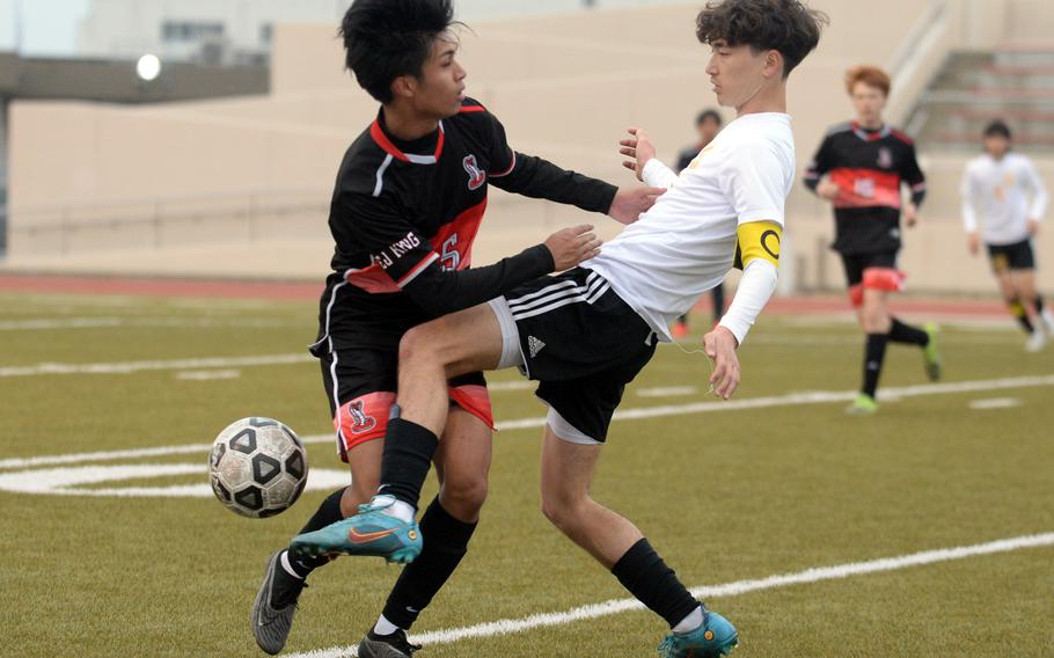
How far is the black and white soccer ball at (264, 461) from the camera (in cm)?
1109.4
